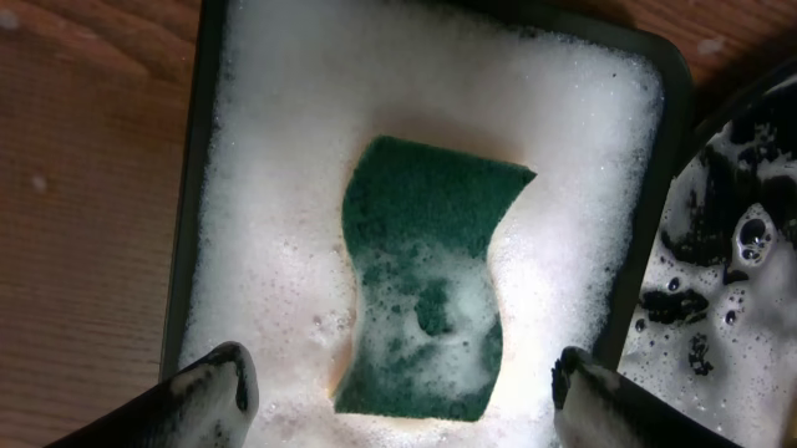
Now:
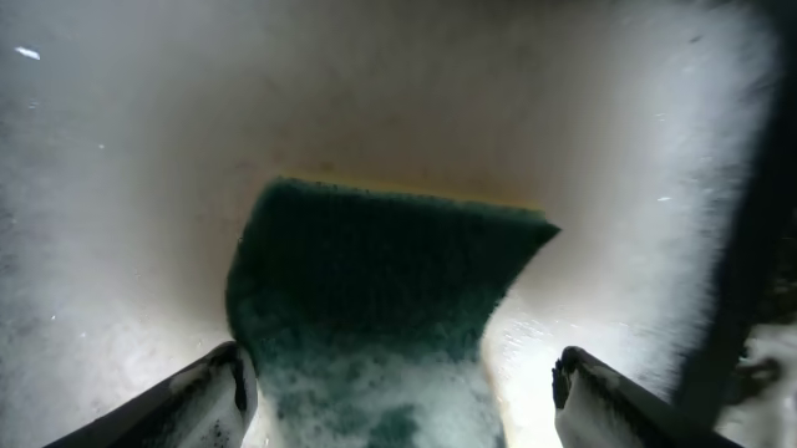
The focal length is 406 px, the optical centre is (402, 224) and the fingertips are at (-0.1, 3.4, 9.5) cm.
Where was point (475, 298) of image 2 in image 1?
[486, 214]
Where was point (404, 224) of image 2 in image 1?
[448, 165]
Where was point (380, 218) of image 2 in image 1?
[435, 160]
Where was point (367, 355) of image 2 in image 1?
[424, 241]
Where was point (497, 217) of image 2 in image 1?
[501, 164]
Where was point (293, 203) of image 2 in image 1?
[390, 148]
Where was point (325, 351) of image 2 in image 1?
[399, 236]
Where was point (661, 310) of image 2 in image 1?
[600, 238]
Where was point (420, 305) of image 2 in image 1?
[455, 214]
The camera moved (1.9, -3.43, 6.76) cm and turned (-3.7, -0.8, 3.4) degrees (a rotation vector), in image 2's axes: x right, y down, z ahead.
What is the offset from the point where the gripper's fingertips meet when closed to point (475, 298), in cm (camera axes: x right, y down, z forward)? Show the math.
In image 1: (486, 214)
Lens distortion: small
Without the rotation = (486, 214) rotated by (3.7, 0.8, -3.4) degrees = (491, 182)
Parallax in y = 182 − 298 = -116 px
Pixels from centre = 182 − 224 = -42 px
Depth = (focal length × move down − pixels from centre × move ahead) ÷ parallax = (406 × (-3.43) − (-42) × 6.76) ÷ (-116) = (-1392.58 − (-283.92)) ÷ (-116) = -1108.66 ÷ (-116) = 9.6 cm
Right of the camera = (x − centre x) × depth ÷ focal length = (475 − 402) × 9.6 ÷ 406 = 1.7 cm
Down from the camera = (y − centre y) × depth ÷ focal length = (298 − 224) × 9.6 ÷ 406 = 1.7 cm
From the fingertips = (right, down, depth) − fingertips = (1.7, 1.7, 9.6) − (-0.1, 3.4, 9.5) = (1.8, -1.7, 0.1) cm
Is that point where the fingertips would close? maybe
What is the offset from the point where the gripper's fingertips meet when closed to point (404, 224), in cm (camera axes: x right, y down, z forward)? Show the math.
In image 1: (448, 165)
Lens distortion: small
Without the rotation = (448, 165) rotated by (3.7, 0.8, -3.4) degrees = (450, 135)
Parallax in y = 135 − 224 = -89 px
Pixels from centre = 135 − 224 = -89 px
Depth = (focal length × move down − pixels from centre × move ahead) ÷ parallax = (406 × (-3.43) − (-89) × 6.76) ÷ (-89) = (-1392.58 − (-601.64)) ÷ (-89) = -790.94 ÷ (-89) = 8.9 cm
Right of the camera = (x − centre x) × depth ÷ focal length = (404 − 402) × 8.9 ÷ 406 = 0.0 cm
Down from the camera = (y − centre y) × depth ÷ focal length = (224 − 224) × 8.9 ÷ 406 = 0.0 cm
From the fingertips = (right, down, depth) − fingertips = (0.0, 0.0, 8.9) − (-0.1, 3.4, 9.5) = (0.1, -3.4, -0.6) cm
Is that point where the fingertips would close? no
